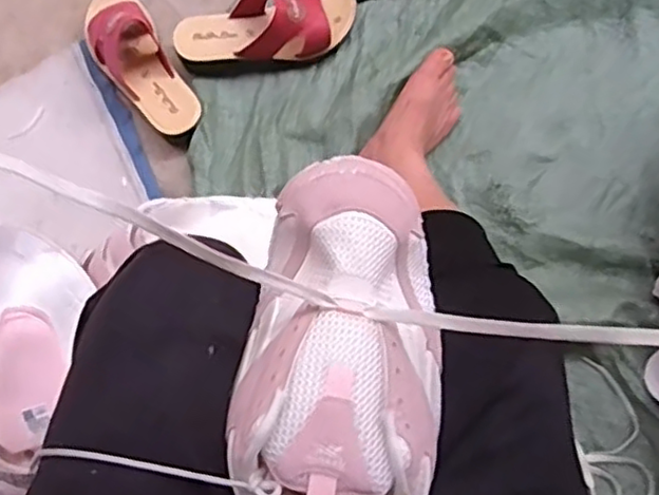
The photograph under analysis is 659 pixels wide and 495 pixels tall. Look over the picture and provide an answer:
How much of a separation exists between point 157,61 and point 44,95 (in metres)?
0.151

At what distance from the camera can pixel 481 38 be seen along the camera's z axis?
897 millimetres

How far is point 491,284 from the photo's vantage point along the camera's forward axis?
52.9 centimetres

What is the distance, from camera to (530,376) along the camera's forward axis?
0.449 metres

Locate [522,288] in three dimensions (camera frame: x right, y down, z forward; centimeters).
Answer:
(14.3, 3.1, 52.9)

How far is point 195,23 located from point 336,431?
655 millimetres

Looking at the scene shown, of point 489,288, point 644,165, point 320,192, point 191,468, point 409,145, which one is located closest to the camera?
point 191,468

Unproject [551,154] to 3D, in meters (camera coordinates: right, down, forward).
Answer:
(0.274, -0.113, 0.889)

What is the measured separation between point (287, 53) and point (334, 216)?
0.504m

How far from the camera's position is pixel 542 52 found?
0.917 m

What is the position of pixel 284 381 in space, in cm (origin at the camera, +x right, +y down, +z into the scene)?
(-2.6, 7.7, 39.8)

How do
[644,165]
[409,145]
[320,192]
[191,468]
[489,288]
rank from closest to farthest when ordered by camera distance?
[191,468] → [320,192] → [489,288] → [409,145] → [644,165]

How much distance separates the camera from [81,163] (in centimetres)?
86.8

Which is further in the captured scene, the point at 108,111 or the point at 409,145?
the point at 108,111

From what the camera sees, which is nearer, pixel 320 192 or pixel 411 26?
pixel 320 192

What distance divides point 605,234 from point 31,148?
0.705m

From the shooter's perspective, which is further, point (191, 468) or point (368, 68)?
point (368, 68)

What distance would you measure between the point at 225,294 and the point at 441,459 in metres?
0.174

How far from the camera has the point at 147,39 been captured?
0.898m

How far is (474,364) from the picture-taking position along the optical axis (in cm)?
45.5

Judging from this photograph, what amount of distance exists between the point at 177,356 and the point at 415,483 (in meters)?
0.158

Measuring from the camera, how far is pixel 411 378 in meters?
0.419

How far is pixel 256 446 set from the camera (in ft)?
1.270
